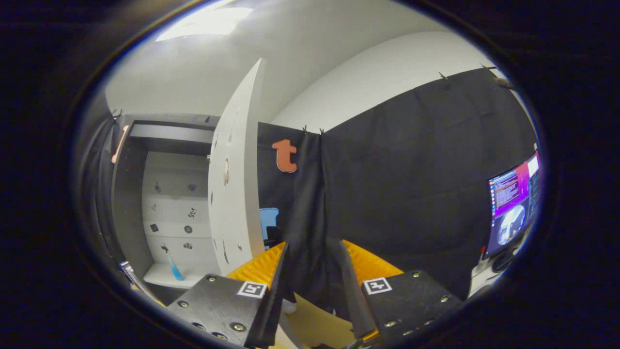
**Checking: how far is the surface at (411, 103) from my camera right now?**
Approximately 66.0 cm.

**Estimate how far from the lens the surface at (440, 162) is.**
Approximately 56.3 cm.

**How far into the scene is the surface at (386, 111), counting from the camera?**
Approximately 79.8 cm.

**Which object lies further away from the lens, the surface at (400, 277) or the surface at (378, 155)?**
The surface at (378, 155).

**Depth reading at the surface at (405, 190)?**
Approximately 71.4 cm.

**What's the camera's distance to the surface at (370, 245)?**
Approximately 84.8 cm.

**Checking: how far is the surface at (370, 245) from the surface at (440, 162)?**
Approximately 67.0 cm.

